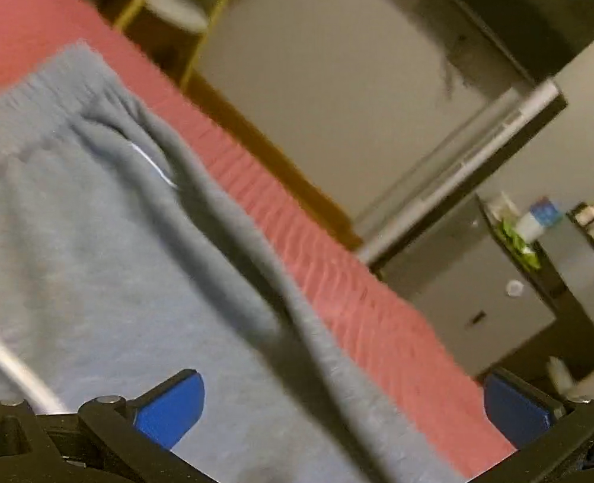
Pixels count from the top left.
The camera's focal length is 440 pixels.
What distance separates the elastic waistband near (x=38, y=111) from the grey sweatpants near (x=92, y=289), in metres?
0.124
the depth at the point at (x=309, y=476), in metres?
0.223
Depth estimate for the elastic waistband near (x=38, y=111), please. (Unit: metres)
0.231
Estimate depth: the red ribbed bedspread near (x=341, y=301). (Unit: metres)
0.388
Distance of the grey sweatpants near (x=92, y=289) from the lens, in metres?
0.195
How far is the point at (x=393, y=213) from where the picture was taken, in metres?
1.635
